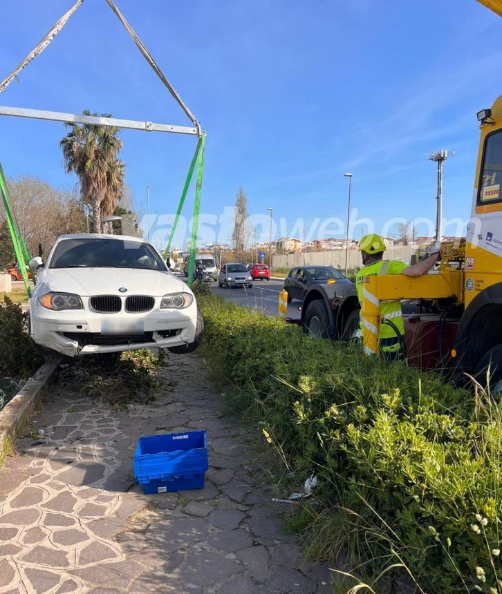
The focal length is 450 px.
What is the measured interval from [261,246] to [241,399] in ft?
246

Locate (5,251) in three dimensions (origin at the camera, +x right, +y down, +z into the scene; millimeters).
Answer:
(-18294, -3422, 33219)

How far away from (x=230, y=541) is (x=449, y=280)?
294 centimetres

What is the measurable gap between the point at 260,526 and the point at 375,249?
9.59ft

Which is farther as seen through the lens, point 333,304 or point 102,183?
point 102,183

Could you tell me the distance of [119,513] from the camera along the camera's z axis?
284 centimetres

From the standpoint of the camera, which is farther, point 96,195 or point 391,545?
point 96,195

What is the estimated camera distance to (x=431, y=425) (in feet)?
7.47

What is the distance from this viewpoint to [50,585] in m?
2.19

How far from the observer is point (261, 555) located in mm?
2424

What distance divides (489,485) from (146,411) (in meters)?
3.65

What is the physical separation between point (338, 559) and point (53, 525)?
1.70 meters

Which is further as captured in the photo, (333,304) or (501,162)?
(333,304)

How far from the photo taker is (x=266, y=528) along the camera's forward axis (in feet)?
8.80

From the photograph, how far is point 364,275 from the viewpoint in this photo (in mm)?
4465

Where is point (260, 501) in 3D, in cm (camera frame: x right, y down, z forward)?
(6, 138, 299)

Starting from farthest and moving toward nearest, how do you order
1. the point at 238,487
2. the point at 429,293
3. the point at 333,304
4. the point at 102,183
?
the point at 102,183, the point at 333,304, the point at 429,293, the point at 238,487

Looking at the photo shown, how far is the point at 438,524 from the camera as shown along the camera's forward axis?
1.73 meters

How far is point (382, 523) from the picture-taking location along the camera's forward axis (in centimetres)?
202

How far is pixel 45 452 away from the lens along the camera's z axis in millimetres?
3742

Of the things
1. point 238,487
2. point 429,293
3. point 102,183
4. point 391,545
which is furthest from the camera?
point 102,183

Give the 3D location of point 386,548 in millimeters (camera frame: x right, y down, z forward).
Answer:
(597, 1113, 1972)

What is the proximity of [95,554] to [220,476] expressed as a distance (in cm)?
111
